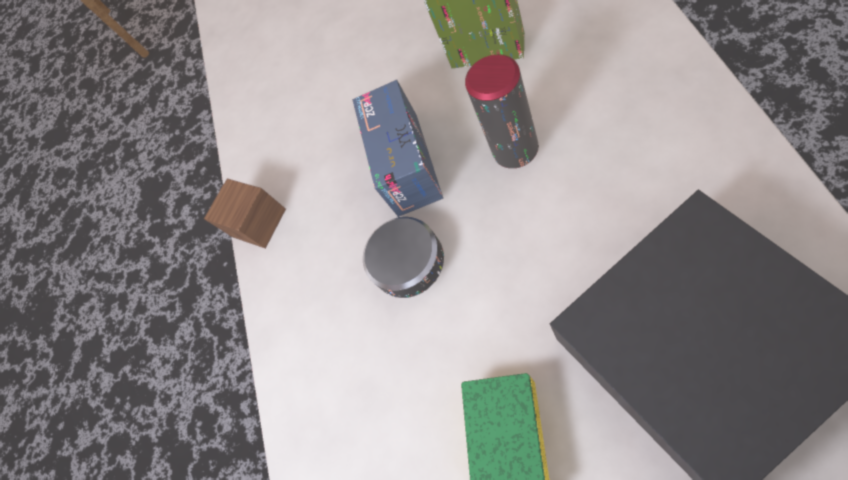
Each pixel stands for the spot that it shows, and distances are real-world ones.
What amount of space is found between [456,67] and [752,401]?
0.496 m

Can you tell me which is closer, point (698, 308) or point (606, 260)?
point (698, 308)

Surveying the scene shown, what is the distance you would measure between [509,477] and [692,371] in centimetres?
17.2

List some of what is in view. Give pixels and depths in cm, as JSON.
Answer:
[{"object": "block", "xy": [246, 213], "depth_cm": 66.0}, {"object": "can", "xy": [403, 257], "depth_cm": 59.5}]

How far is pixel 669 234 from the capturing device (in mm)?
492

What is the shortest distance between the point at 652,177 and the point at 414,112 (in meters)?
0.288

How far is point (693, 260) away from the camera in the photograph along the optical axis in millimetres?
477

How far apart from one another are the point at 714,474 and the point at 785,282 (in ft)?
0.526

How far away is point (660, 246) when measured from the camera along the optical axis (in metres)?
0.490

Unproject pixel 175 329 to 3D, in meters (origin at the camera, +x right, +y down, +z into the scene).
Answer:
(-0.642, 0.231, 1.460)

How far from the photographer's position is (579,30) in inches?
26.95

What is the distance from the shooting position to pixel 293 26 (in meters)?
0.857

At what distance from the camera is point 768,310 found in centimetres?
44.4

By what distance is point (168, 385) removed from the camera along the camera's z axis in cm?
139.8

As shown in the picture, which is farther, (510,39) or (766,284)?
(510,39)

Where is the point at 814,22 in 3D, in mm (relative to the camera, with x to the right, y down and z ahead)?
(857, -477, 1241)

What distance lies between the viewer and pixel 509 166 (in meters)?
0.629

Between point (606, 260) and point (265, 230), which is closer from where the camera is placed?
point (606, 260)
